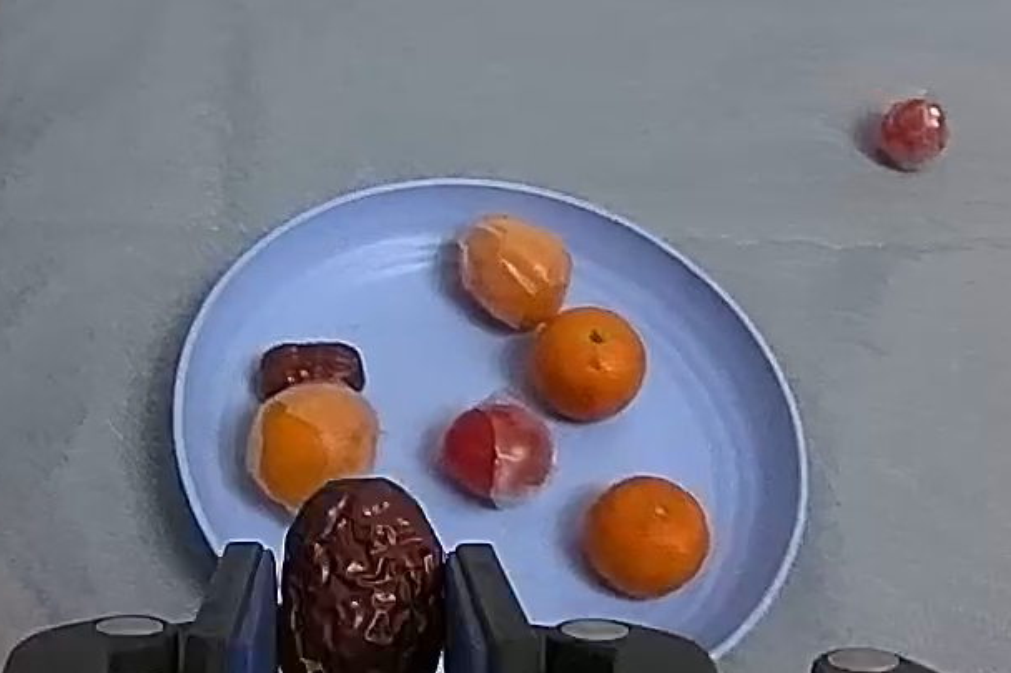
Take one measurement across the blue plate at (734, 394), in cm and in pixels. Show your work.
Physical span ≈ 19.7 cm
Edge pixels: (187, 329), (807, 461)
Apparent span = sqrt((807 - 187)^2 + (461 - 329)^2) = 634 px
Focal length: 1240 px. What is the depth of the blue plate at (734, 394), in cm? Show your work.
Depth = focal length * physical span / apparent span = 1240 * 19.7 / 634 = 38.5 cm
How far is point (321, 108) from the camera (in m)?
0.481
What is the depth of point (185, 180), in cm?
44.8
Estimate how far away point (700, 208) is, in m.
0.468
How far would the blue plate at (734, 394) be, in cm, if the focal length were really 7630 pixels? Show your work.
Depth = focal length * physical span / apparent span = 7630 * 19.7 / 634 = 237.1 cm
